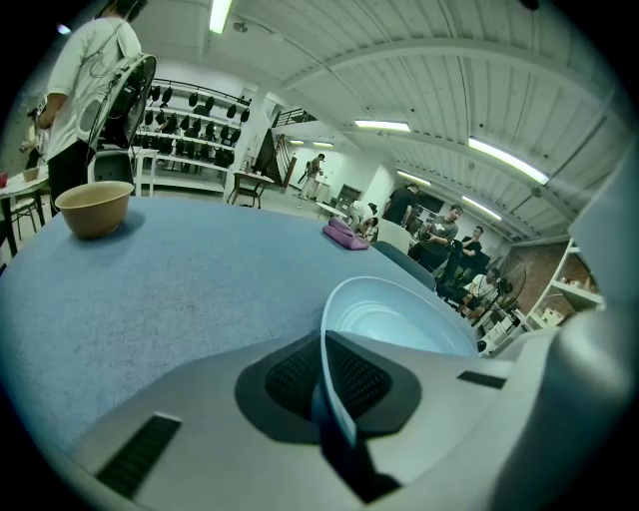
**Question:** Estimate depth: pixel <269, 143>. Answer in meters.
**Answer:** Approx. 4.07 m.

**Question:** What's the distance from my viewpoint to pixel <351, 167>? Answer in meters.
**Answer:** Approx. 4.09 m.

**Question:** the depth at pixel <336, 241>? Answer in meters.
**Answer:** Approx. 0.41 m.

**Question:** What's the distance from my viewpoint to pixel <257, 213>? Answer in meters.
**Answer:** Approx. 0.35 m.

**Question:** Measure the straight-line distance from pixel <269, 143> to pixel <347, 192>. Answer in meters.
**Answer:** Approx. 3.02 m.

